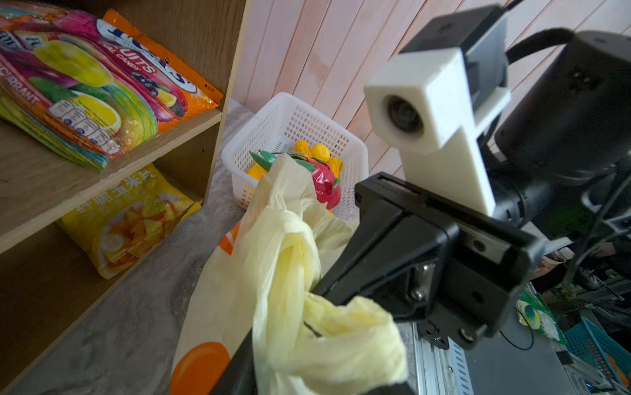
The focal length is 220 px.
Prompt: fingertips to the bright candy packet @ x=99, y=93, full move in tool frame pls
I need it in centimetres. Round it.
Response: left by 15 cm, up by 8 cm, forward by 12 cm

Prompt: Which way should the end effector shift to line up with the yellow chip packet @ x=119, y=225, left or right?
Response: left

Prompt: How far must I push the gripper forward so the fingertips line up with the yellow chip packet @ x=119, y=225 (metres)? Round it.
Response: 0.17 m

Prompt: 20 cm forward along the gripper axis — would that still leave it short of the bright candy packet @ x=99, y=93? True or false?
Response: false

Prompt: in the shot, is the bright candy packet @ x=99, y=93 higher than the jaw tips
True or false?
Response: true

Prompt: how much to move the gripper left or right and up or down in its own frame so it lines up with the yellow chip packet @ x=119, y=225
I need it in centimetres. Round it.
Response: left by 22 cm, down by 5 cm

